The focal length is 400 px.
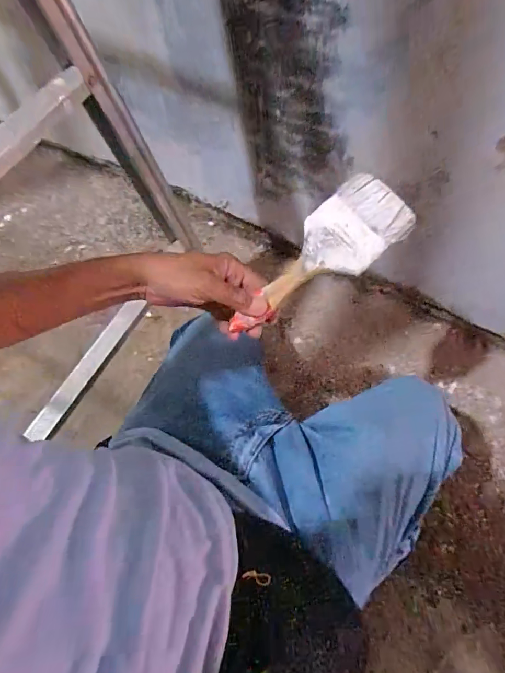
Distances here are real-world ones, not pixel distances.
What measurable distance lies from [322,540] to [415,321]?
0.567 meters

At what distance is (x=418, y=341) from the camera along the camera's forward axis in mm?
846

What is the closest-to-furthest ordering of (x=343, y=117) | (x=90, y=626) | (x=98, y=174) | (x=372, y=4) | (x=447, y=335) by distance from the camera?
(x=90, y=626), (x=372, y=4), (x=343, y=117), (x=447, y=335), (x=98, y=174)

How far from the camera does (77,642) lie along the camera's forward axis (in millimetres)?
196

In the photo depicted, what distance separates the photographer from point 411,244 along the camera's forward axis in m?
0.729

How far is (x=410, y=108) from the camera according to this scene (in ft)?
1.867

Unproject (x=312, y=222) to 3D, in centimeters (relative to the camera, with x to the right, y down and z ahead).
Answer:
(5.8, -10.9, 38.3)

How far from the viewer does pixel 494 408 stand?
2.649ft

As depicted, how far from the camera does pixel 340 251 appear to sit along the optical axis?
1.237ft

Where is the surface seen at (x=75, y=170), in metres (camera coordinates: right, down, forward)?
(-0.465, -0.437, 1.050)

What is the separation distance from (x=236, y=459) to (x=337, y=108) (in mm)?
526

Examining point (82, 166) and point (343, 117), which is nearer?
point (343, 117)

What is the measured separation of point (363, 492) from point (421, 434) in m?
0.126

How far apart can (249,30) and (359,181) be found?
12.72 inches

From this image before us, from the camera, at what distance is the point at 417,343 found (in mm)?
846

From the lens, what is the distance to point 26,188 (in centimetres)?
103.9

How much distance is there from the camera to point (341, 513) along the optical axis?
43.0 centimetres

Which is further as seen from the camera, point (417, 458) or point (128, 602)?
point (417, 458)

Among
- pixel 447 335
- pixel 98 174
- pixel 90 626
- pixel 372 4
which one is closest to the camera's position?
pixel 90 626

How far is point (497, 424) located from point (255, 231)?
2.168 ft

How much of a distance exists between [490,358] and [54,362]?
3.024ft

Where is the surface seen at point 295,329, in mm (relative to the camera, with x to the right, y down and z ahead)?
(93, -14, 866)
